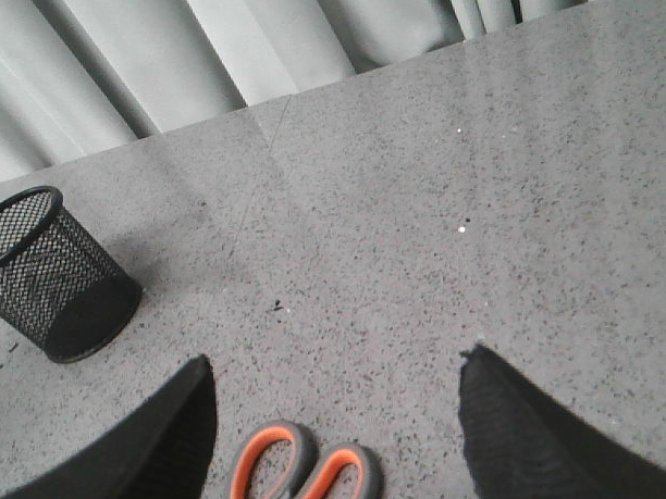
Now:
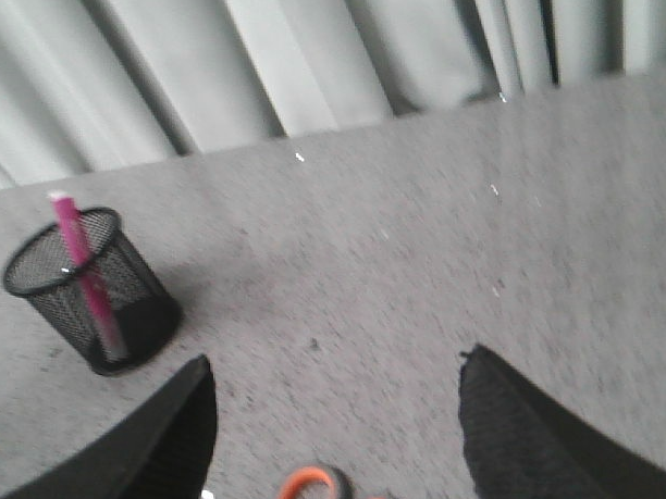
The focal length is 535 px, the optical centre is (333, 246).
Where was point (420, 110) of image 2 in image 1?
[382, 64]
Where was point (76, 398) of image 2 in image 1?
[34, 388]
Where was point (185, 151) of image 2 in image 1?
[144, 134]
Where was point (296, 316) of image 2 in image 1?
[258, 280]
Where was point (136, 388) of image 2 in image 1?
[95, 373]
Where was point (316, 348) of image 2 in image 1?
[279, 308]
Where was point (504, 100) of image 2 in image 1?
[466, 43]
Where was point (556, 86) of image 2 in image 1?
[519, 23]
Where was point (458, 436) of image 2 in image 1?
[427, 376]
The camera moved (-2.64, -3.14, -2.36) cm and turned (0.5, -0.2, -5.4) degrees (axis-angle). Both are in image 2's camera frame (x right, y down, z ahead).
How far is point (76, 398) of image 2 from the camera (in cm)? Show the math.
In image 1: (34, 388)
Lens distortion: small
Corrected for the turn = (34, 388) rotated by (-0.5, 0.2, 5.4) degrees = (24, 364)
Shift in x = 24 - 76 = -52 px
Pixels from centre = 24 - 333 = -309 px
Depth = (focal length * move right - pixels from centre * move ahead) / shift = (535 * (-2.64) - (-309) * (-2.36)) / (-52) = (-1412.4 - 729.24) / (-52) = -2141.64 / (-52) = 41.2 cm
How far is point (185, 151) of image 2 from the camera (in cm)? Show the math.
In image 1: (144, 134)
Lens distortion: small
Corrected for the turn = (144, 134) rotated by (-0.5, 0.2, 5.4) degrees = (158, 122)
Shift in y = 122 - 151 = -29 px
Pixels from centre = 122 - 246 = -124 px
Depth = (focal length * move down - pixels from centre * move ahead) / shift = (535 * (-3.14) - (-124) * (-2.36)) / (-29) = (-1679.9 - 292.64) / (-29) = -1972.54 / (-29) = 68.0 cm
